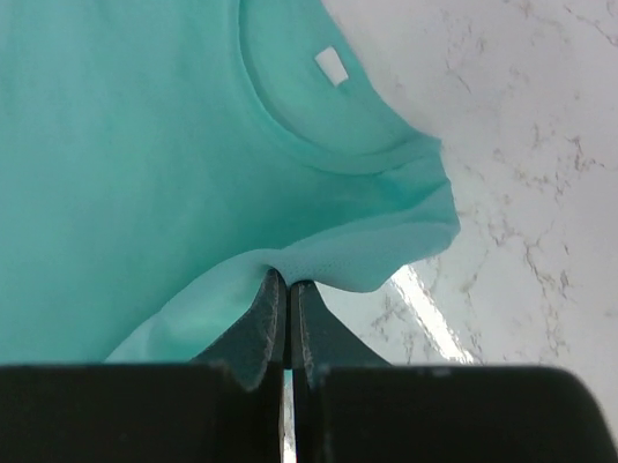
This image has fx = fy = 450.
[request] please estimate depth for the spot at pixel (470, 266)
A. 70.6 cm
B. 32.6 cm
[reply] B
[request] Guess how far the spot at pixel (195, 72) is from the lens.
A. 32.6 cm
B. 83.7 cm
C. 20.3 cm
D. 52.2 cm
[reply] A
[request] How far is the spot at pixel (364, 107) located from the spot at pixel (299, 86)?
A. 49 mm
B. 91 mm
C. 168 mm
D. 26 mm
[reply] A
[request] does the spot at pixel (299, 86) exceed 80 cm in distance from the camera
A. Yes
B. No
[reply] B
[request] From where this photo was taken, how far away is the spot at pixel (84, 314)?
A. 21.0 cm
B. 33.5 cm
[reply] B
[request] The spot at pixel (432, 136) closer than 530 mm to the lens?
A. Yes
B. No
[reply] A
